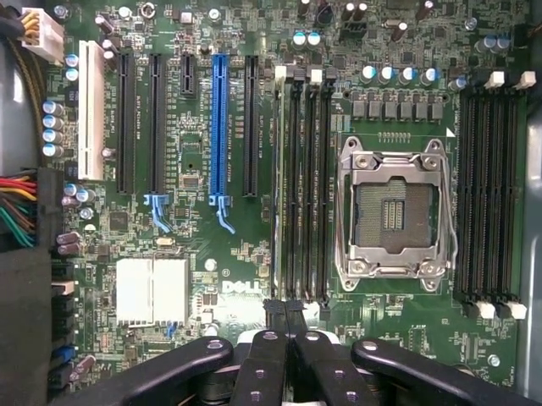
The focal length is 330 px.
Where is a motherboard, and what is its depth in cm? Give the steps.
Position in the image: (255, 128)
Edges: (65, 195), (522, 195)
Span in pixels = 522 - 65 = 457 px
Real span ≈ 30.1 cm
Distance = focal length × real span / span in pixels = 330 × 30.1 / 457 = 21.7 cm
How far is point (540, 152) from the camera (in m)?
0.217
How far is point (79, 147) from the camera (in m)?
0.202
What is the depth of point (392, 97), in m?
0.219
